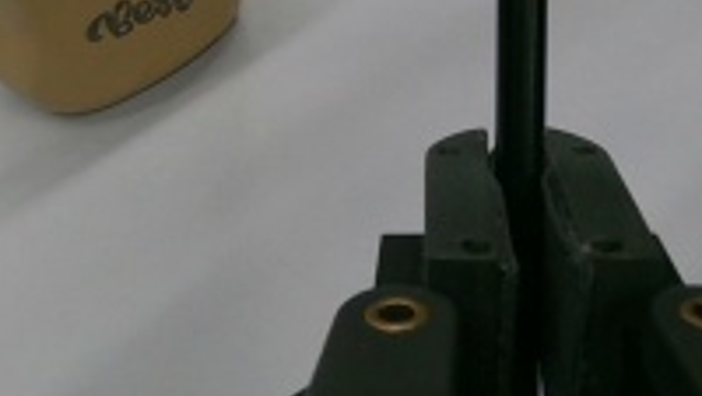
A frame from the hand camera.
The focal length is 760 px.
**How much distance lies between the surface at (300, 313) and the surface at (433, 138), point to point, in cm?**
My estimate is 6.7 cm.

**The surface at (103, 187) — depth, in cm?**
Approximately 23.1 cm.

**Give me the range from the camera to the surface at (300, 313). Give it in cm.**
Approximately 20.2 cm.

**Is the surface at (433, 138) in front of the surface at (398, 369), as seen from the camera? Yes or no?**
No

